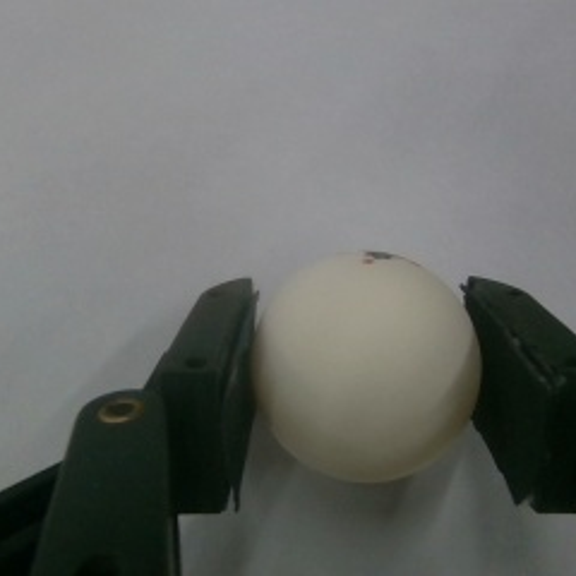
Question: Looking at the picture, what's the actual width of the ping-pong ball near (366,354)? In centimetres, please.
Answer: about 3.3 cm

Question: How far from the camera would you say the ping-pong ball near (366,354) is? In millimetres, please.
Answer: about 68 mm

